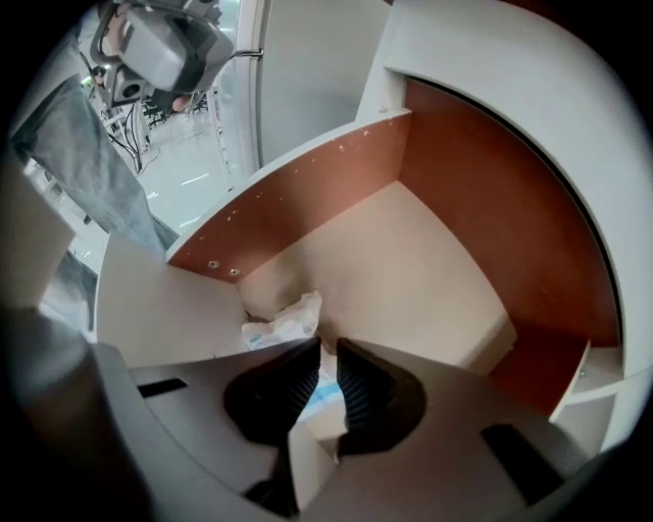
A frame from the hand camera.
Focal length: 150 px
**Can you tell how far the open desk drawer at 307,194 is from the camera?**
142 millimetres

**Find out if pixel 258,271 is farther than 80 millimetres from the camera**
yes

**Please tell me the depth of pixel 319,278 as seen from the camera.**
176 millimetres

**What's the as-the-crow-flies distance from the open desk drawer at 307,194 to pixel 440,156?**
142 millimetres

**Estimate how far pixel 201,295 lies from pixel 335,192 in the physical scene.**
178 millimetres

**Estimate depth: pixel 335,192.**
157 millimetres

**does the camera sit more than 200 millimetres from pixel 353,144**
no

